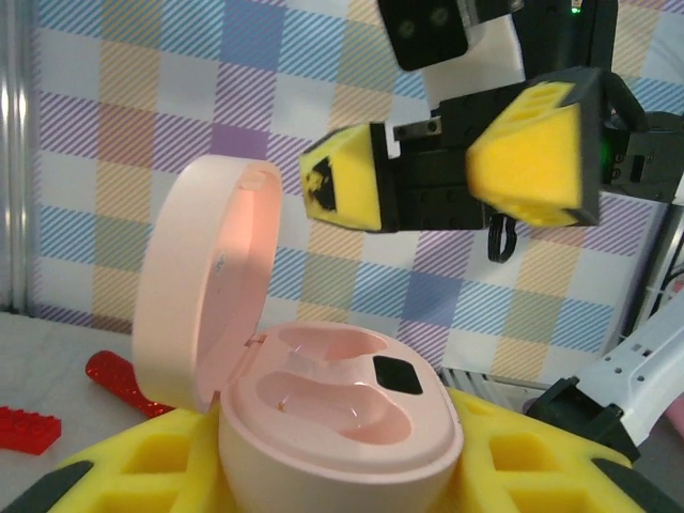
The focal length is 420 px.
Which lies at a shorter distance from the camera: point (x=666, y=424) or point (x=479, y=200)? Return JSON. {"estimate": "point (x=479, y=200)"}
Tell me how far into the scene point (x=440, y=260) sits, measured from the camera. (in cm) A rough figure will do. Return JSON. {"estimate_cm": 69}
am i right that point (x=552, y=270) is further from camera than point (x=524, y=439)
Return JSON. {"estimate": true}
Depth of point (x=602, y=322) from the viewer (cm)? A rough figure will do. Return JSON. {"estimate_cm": 72}
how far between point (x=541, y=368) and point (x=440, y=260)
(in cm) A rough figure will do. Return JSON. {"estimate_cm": 27}
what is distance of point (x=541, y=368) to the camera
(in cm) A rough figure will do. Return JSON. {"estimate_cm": 74}
